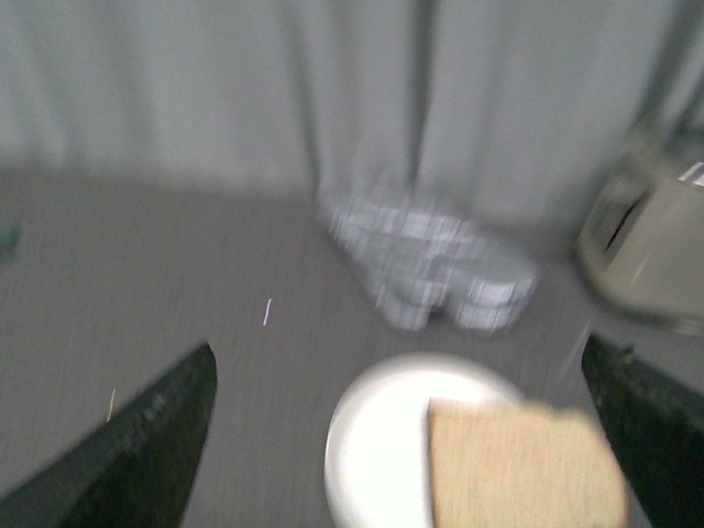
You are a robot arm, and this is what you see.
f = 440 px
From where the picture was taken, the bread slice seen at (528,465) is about 0.34 metres away.
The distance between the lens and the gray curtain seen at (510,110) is 0.57 metres.
